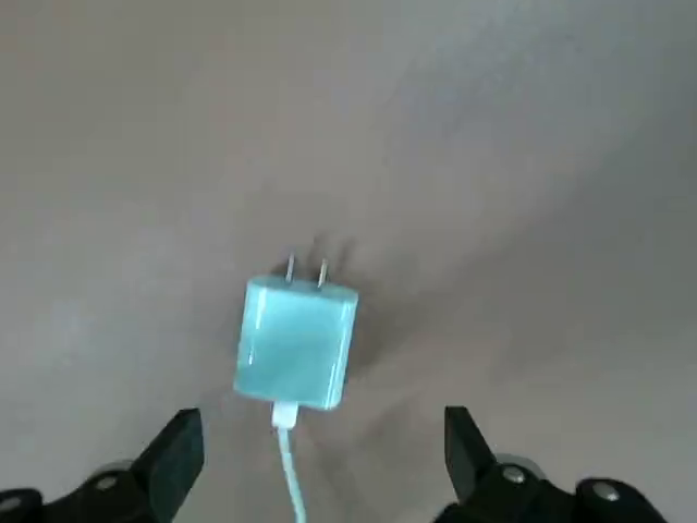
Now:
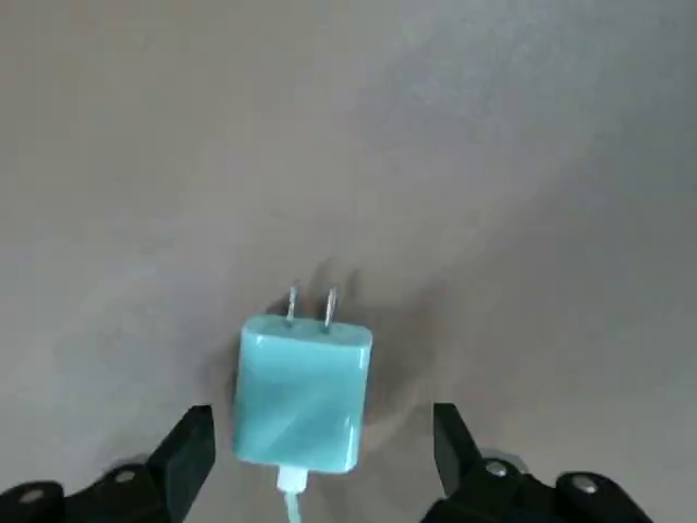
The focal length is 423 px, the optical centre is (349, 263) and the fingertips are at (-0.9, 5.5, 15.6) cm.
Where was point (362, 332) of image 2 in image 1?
[350, 293]
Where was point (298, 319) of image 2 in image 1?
[296, 280]
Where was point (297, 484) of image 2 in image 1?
[289, 419]
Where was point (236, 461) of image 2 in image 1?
[238, 396]
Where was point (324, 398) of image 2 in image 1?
[314, 343]
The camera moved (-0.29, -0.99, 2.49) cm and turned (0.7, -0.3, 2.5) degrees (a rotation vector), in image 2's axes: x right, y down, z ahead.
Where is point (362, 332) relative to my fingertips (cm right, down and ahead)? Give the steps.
Same point in image 1: (350, 293)
Lens distortion: small
Without the rotation = (350, 293) rotated by (-0.7, 0.3, -2.5) degrees = (354, 298)
Shift in y = 298 - 332 = -34 px
Pixels from centre = 298 - 263 = 35 px
Depth = (focal length * move down - pixels from centre * move ahead) / shift = (423 * (-0.99) - 35 * 2.49) / (-34) = (-418.77 - 87.15) / (-34) = -505.92 / (-34) = 14.9 cm
Right of the camera = (x - centre x) * depth / focal length = (362 - 349) * 14.9 / 423 = 0.5 cm
Down from the camera = (y - centre y) * depth / focal length = (332 - 263) * 14.9 / 423 = 2.4 cm
Offset = (right, down, depth) - fingertips = (0.5, 2.4, 14.9) - (-0.9, 5.5, 15.6) = (1.4, -3.1, -0.7) cm
If I closed now, would that point be between the fingertips? no
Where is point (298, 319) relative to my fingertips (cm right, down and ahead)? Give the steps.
Same point in image 1: (296, 280)
Lens distortion: small
Without the rotation = (296, 280) rotated by (-0.7, 0.3, -2.5) degrees = (299, 287)
Shift in y = 287 - 319 = -32 px
Pixels from centre = 287 - 263 = 24 px
Depth = (focal length * move down - pixels from centre * move ahead) / shift = (423 * (-0.99) - 24 * 2.49) / (-32) = (-418.77 - 59.76) / (-32) = -478.53 / (-32) = 15.0 cm
Right of the camera = (x - centre x) * depth / focal length = (298 - 349) * 15.0 / 423 = -1.8 cm
Down from the camera = (y - centre y) * depth / focal length = (319 - 263) * 15.0 / 423 = 2.0 cm
Offset = (right, down, depth) - fingertips = (-1.8, 2.0, 15.0) - (-0.9, 5.5, 15.6) = (-0.9, -3.5, -0.6) cm
If I closed now, would that point be between the fingertips? no
